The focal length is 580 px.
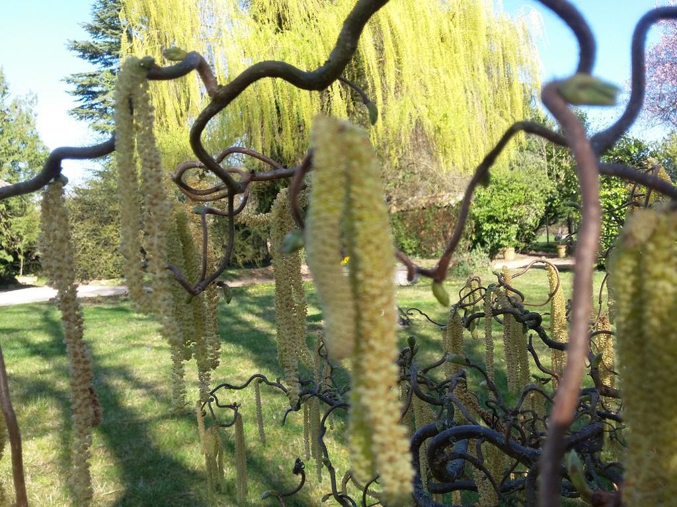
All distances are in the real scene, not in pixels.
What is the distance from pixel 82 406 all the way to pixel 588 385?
3.28 m

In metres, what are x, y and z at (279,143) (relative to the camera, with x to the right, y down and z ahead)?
(-0.71, -1.31, 6.97)

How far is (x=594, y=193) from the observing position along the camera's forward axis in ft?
0.72

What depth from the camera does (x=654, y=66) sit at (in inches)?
370

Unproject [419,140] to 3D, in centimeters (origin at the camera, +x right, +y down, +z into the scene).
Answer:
(112, -156, 804)

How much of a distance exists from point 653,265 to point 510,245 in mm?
10688

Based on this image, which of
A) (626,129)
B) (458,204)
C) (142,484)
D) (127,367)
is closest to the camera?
(626,129)

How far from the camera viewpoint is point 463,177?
8.49 meters

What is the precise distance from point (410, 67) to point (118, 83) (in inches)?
270

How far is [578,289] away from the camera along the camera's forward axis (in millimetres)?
209

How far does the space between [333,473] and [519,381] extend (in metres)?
0.53

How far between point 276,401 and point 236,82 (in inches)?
127

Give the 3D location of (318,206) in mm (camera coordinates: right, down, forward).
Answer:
(-10, -23, 292)

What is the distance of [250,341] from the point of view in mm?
5285

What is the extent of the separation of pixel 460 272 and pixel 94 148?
30.1 feet

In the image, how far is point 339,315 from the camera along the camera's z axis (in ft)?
0.95

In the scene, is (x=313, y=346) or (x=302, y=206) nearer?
(x=302, y=206)

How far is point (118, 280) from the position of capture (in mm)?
10734

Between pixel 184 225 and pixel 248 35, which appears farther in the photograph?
pixel 248 35

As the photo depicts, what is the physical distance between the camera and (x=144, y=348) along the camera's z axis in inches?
204

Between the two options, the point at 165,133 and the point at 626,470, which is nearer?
the point at 626,470

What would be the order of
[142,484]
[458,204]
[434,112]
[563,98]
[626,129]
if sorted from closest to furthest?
[563,98] < [626,129] < [142,484] < [434,112] < [458,204]

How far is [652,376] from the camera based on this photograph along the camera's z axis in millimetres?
279
